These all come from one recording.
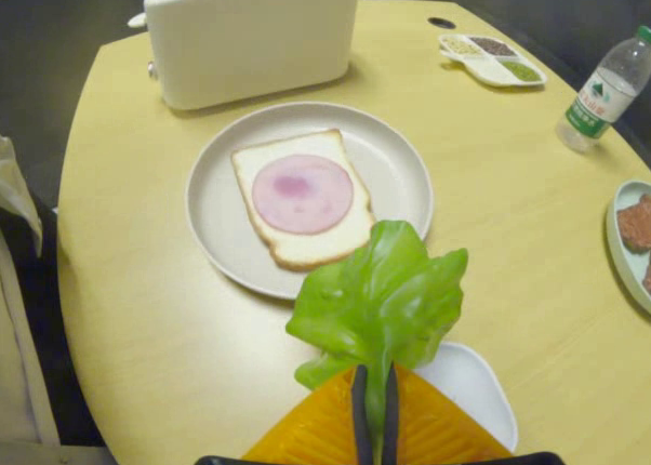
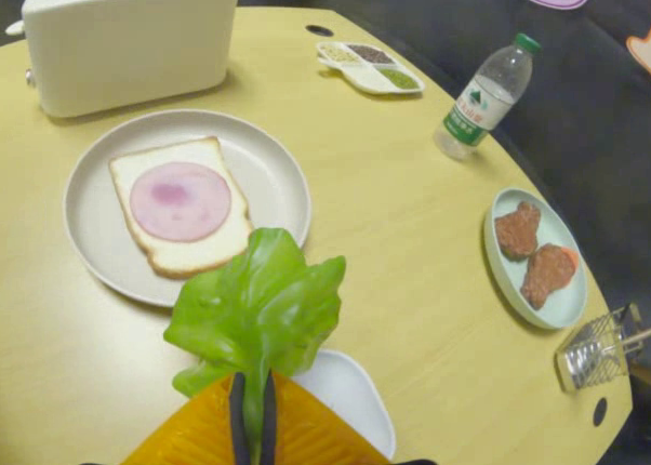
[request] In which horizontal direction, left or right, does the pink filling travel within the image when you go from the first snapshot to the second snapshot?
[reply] left
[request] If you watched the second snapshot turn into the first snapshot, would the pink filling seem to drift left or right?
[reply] right
